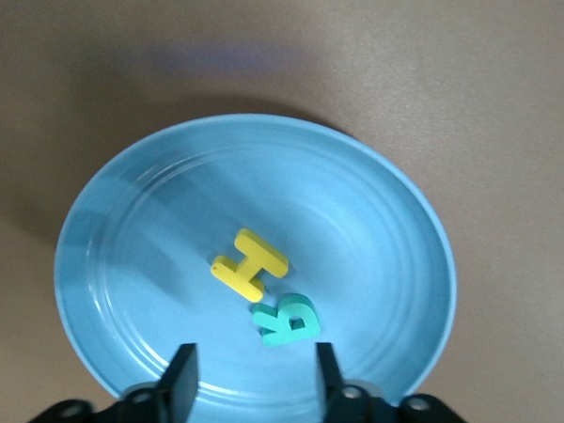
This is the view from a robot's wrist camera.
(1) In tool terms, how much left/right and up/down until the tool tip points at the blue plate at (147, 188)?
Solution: 5.1 centimetres left, 7.7 centimetres up.
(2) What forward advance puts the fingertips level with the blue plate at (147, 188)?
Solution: 1.4 centimetres.
